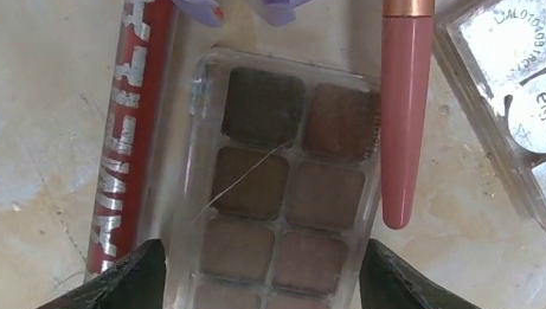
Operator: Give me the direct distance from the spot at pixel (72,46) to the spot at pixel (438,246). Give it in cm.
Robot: 11.6 cm
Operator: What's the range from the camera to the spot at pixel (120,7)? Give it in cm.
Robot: 13.2 cm
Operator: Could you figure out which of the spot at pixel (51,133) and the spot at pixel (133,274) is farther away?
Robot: the spot at pixel (51,133)
